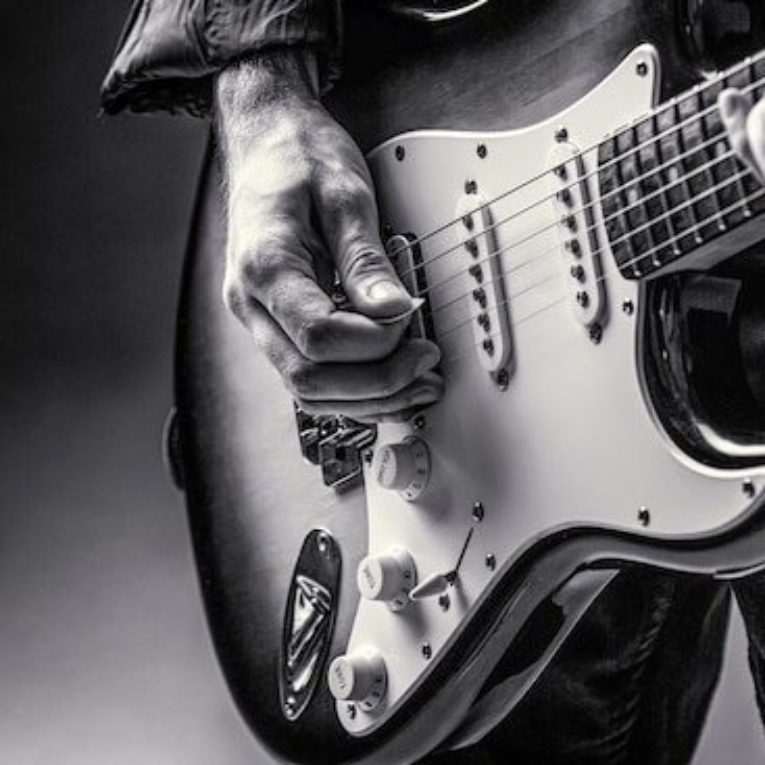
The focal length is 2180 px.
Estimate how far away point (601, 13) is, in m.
0.874
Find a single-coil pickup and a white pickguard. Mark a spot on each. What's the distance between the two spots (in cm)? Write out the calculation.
Single-coil pickup: pixel (576, 234), depth ≈ 87.0 cm
White pickguard: pixel (545, 399), depth ≈ 89.3 cm
Gap across the image ≈ 6.8 cm
Depth gap = 89.3 − 87.0 = 2.3 cm
Total distance = √(gap across the image² + depth gap²) = √(6.8² + 2.3²) = 7.2 cm
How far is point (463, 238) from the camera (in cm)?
93.3
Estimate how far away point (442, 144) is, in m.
0.953
